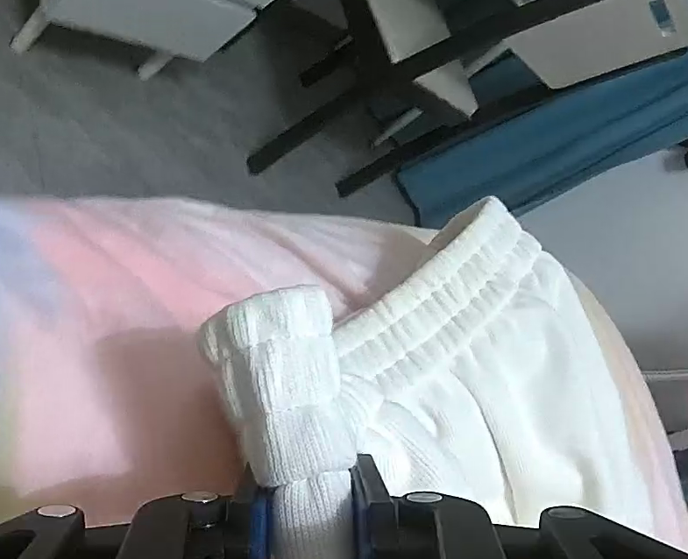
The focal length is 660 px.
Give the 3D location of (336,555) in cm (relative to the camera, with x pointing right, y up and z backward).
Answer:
(-0.1, -5.4, -12.0)

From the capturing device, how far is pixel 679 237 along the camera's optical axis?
1.630 meters

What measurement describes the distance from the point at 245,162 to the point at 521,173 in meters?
0.817

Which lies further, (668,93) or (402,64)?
(668,93)

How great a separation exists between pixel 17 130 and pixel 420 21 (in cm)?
93.8

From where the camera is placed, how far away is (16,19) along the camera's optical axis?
1048 millimetres

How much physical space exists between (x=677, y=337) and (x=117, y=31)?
1.545 meters

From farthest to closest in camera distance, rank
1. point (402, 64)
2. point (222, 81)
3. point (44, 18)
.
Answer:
1. point (222, 81)
2. point (402, 64)
3. point (44, 18)

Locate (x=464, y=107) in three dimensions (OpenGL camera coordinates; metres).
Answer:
(0.279, 0.396, -1.445)

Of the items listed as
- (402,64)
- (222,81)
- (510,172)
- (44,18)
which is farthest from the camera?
(510,172)

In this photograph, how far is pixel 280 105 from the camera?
1.647 metres

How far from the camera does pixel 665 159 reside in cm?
166.3

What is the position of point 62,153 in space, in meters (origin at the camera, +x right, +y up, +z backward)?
(-0.481, 0.222, -1.035)

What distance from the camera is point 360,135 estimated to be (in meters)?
1.914

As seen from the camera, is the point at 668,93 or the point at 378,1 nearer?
the point at 378,1

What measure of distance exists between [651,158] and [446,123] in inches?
25.97

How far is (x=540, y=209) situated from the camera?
1.868 m

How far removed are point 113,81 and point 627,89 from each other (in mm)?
1321

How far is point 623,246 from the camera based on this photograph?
1.720 m

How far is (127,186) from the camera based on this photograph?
1132 millimetres

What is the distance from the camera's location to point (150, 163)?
1.203 meters

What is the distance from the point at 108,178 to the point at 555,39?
2.923 ft

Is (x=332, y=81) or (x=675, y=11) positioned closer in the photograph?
(x=675, y=11)
